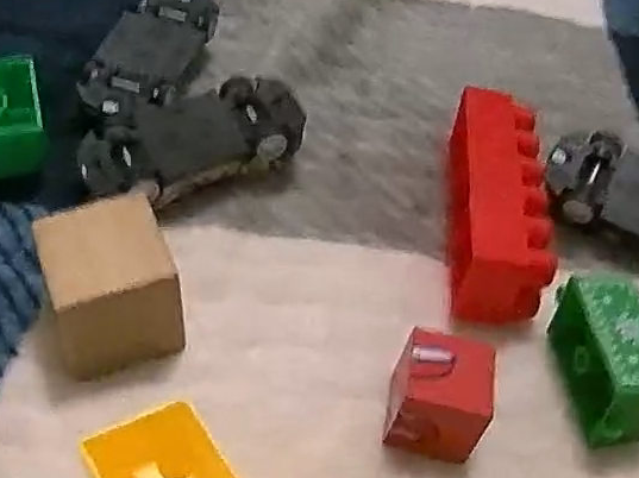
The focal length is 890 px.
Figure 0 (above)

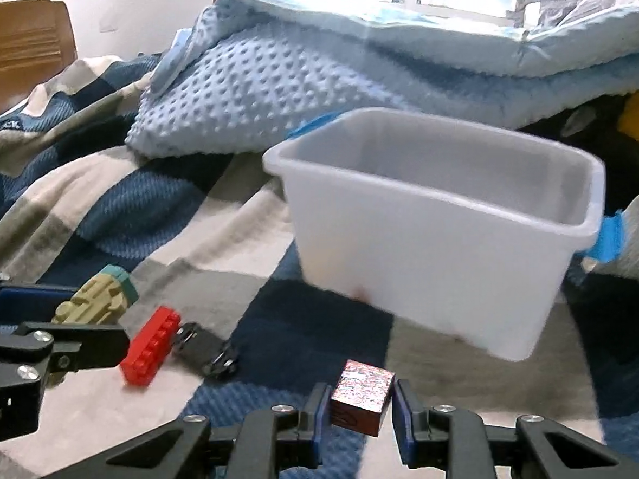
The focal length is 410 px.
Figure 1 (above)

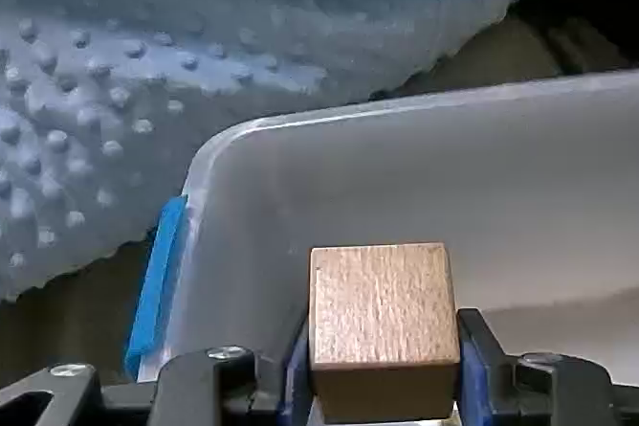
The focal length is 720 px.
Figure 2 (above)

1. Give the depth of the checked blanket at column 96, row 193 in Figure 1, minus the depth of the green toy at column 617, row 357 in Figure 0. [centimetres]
25.2cm
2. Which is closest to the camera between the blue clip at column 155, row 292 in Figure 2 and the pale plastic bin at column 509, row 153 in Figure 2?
the blue clip
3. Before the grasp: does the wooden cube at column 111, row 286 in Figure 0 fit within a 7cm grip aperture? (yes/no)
yes
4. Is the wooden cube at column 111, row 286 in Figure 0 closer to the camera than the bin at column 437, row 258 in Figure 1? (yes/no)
yes
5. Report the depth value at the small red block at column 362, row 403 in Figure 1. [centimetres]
13.1cm
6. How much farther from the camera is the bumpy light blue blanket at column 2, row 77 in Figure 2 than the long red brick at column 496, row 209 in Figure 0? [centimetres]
8.7cm
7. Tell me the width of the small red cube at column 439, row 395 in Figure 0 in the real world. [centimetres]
2.4cm
